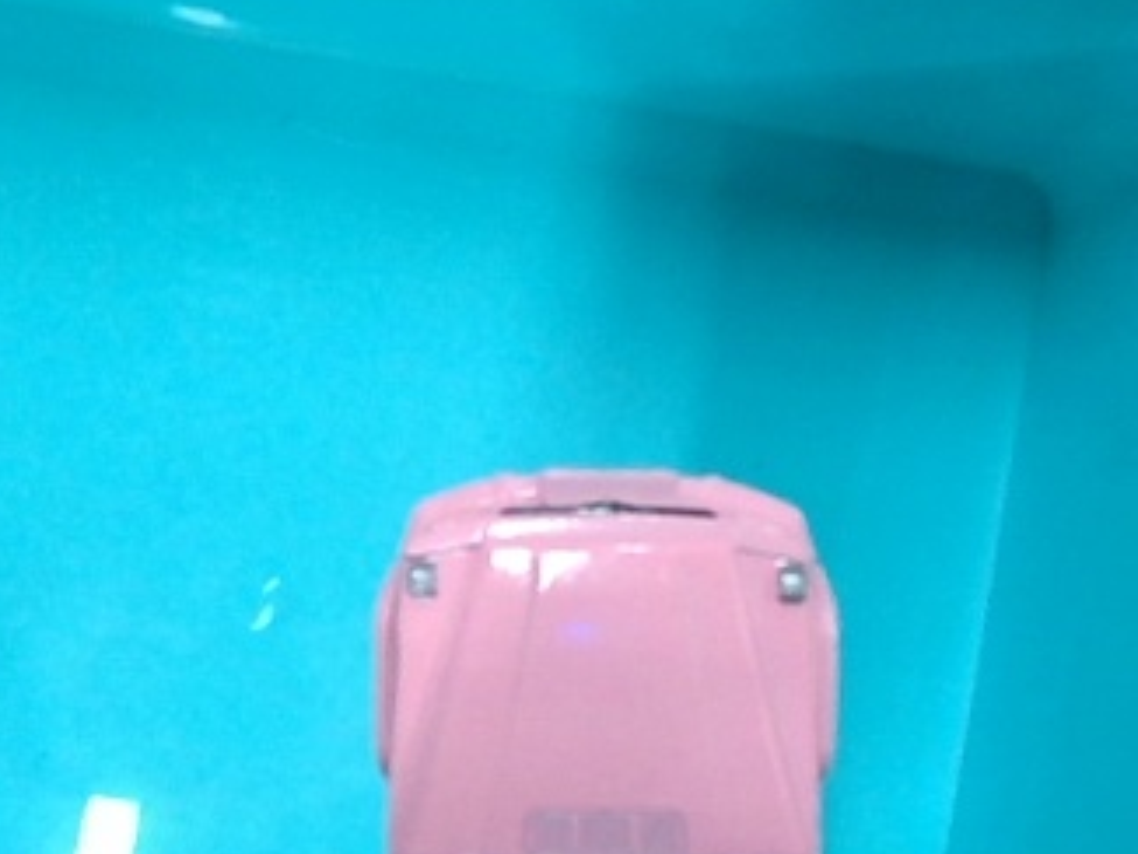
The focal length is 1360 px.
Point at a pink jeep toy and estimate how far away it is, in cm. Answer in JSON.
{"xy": [607, 645], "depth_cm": 15.8}
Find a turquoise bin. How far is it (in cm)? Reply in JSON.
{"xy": [134, 162], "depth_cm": 27.1}
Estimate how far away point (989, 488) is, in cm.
30.1
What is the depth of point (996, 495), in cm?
30.2
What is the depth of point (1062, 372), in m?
0.284
